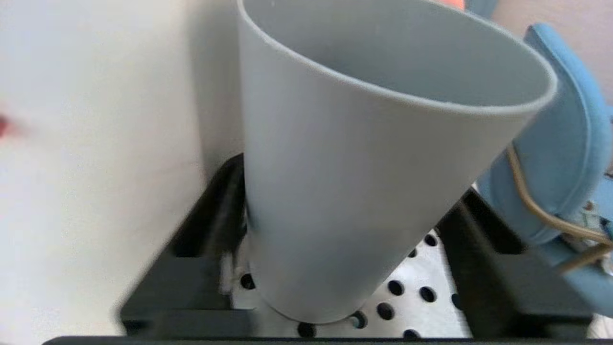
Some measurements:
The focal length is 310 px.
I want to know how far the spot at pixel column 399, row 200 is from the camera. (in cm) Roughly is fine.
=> 6
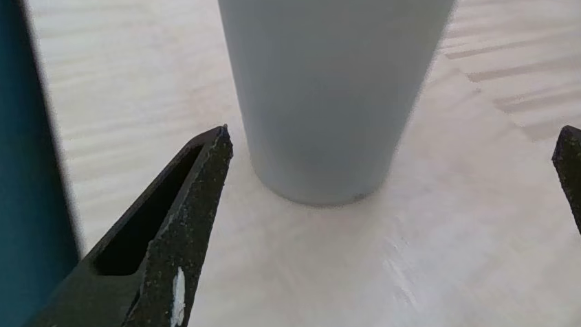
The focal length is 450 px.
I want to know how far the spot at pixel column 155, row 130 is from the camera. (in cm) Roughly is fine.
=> 19
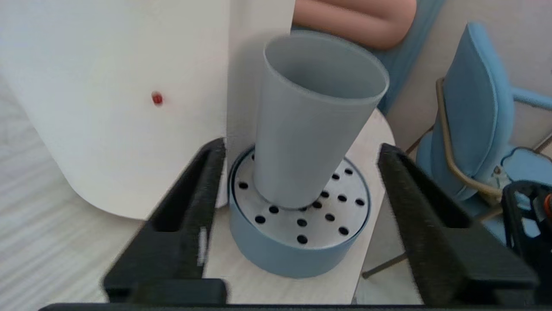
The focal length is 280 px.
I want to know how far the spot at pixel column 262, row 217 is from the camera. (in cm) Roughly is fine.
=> 21
